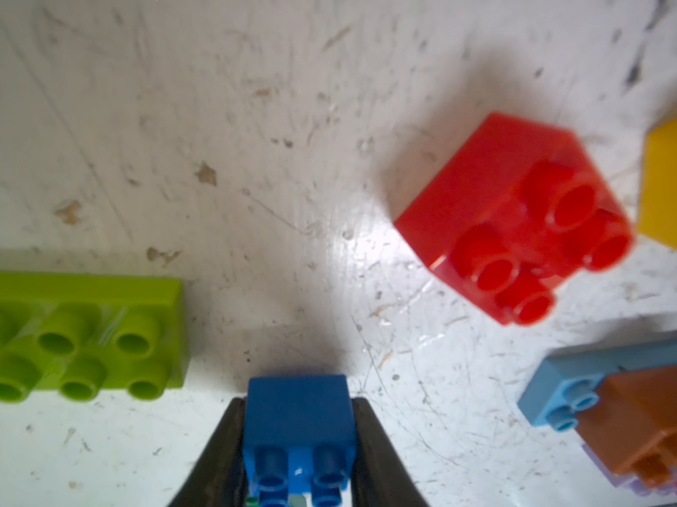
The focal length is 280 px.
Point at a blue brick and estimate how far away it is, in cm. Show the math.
Location: (299, 446)
Opposite edges: (243, 441), (356, 441)
Span in pixels = 356 - 243 = 113 px
Physical span ≈ 3.0 cm
Depth = focal length · physical span / span in pixels = 280 · 3.0 / 113 = 7.4 cm
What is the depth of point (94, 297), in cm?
6.5
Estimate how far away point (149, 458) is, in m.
0.119
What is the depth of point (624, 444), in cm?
10.3
